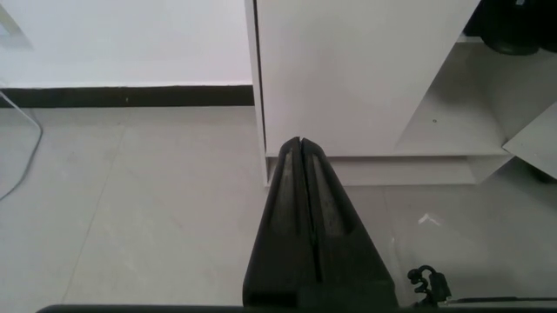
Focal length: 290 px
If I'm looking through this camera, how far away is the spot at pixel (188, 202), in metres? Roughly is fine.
The spot at pixel (188, 202) sits about 0.58 metres away.
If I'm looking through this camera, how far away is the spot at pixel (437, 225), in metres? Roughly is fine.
The spot at pixel (437, 225) sits about 0.56 metres away.
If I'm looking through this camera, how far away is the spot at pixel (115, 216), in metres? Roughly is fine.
The spot at pixel (115, 216) sits about 0.57 metres away.
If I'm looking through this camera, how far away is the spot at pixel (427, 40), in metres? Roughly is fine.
The spot at pixel (427, 40) sits about 0.31 metres away.
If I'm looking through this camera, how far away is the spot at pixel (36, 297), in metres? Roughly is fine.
The spot at pixel (36, 297) sits about 0.49 metres away.
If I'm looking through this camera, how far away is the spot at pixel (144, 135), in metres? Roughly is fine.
The spot at pixel (144, 135) sits about 0.67 metres away.
